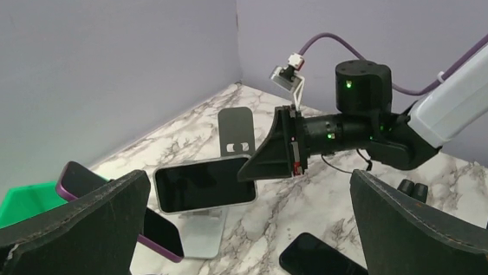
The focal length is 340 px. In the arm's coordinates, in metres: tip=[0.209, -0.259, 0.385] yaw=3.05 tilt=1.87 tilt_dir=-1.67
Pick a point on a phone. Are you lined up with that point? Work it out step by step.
Phone: pixel (203, 184)
Spot straight below the gripper: below the picture
Gap right in the picture ≈ -0.089 m
Gap up in the picture ≈ 0.273 m
Picture right, in the arm's axes = (cos(yaw), sin(yaw)) = (cos(3.05), sin(3.05)) = (-0.996, 0.091)
Picture up, in the arm's axes = (-sin(yaw), cos(yaw)) = (-0.091, -0.996)
Move = gap right × picture right + gap up × picture up = -0.089 × (-0.996, 0.091) + 0.273 × (-0.091, -0.996) = (0.064, -0.280) m
Target = tip + move = (0.209, -0.259) + (0.064, -0.280) = (0.273, -0.539) m
Distance to move = √(0.064² + (-0.280)²) = 0.287 m
Lined up (within 0.02 m)? 0.287 ≥ 0.02, so no
